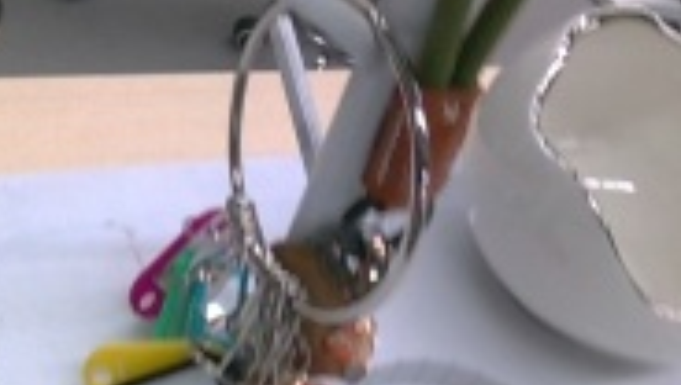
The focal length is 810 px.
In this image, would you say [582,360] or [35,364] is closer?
[35,364]

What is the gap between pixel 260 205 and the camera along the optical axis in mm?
335

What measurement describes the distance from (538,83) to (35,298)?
188 mm

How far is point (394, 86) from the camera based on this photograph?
0.185 metres

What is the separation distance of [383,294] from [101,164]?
166mm

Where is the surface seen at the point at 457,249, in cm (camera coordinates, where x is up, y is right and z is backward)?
(-2.4, 4.7, -33.3)

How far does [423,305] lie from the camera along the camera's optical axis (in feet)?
1.005

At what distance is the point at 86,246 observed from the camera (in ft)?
0.958

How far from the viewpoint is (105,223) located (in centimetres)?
30.2

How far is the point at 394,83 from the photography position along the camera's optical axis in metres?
0.185

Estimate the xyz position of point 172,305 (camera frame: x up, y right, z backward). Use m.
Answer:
(-0.037, -0.055, -0.259)

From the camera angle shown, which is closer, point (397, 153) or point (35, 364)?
point (397, 153)

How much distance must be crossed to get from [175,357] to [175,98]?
182mm

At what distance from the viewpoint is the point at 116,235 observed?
30.0 centimetres

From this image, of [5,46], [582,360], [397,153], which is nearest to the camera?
[397,153]

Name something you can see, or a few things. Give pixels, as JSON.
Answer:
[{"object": "metal ring", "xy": [320, 153]}]

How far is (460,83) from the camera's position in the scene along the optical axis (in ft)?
0.603
